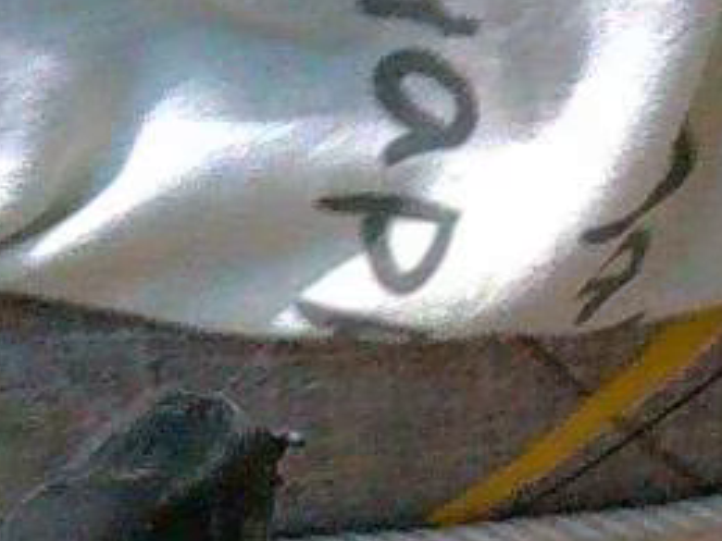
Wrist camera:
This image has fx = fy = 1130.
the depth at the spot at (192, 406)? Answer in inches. Around 3.7 inches.
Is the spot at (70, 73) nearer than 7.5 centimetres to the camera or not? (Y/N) N.
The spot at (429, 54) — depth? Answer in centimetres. The spot at (429, 54) sits about 14.7 centimetres away.
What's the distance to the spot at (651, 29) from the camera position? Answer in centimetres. The camera is 13.1 centimetres from the spot at (651, 29).
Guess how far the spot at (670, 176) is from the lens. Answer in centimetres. The camera is 15.1 centimetres from the spot at (670, 176).
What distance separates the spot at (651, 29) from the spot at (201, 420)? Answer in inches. About 2.8 inches.
